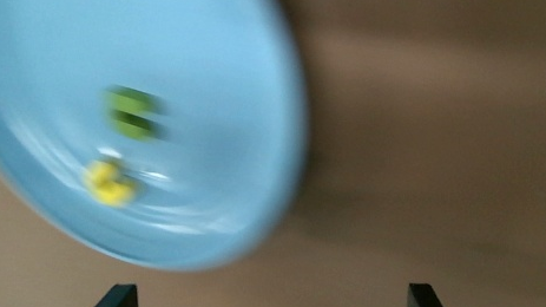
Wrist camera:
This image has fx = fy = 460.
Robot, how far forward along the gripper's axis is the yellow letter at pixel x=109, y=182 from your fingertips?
8.4 centimeters
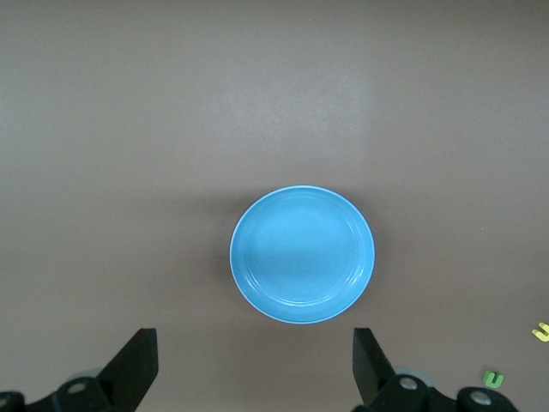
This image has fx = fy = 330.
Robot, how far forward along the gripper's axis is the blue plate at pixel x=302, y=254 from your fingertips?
30.9 centimeters
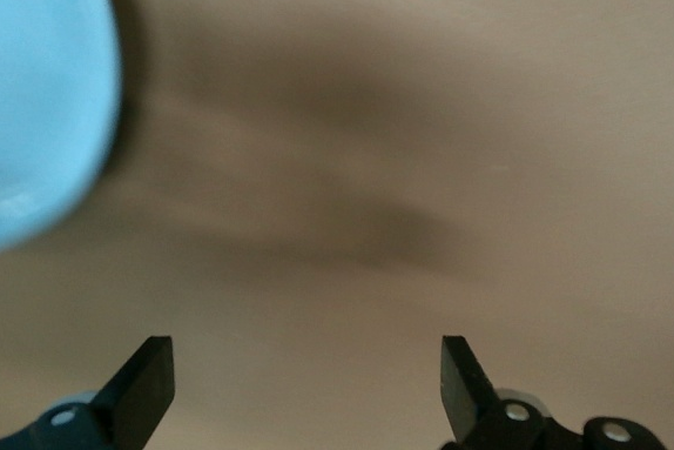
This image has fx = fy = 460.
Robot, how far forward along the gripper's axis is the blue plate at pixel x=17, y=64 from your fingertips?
3.5 centimeters
